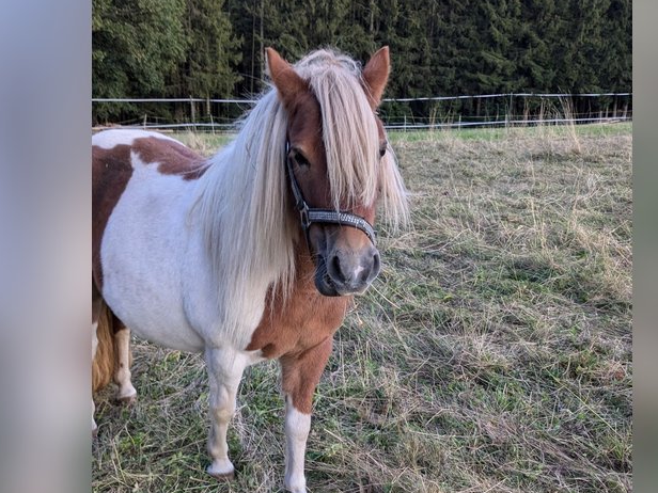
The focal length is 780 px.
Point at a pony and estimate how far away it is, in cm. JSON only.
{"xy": [248, 241], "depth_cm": 172.3}
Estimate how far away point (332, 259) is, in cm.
148.4
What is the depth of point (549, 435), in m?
1.647
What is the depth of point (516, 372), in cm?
182.4
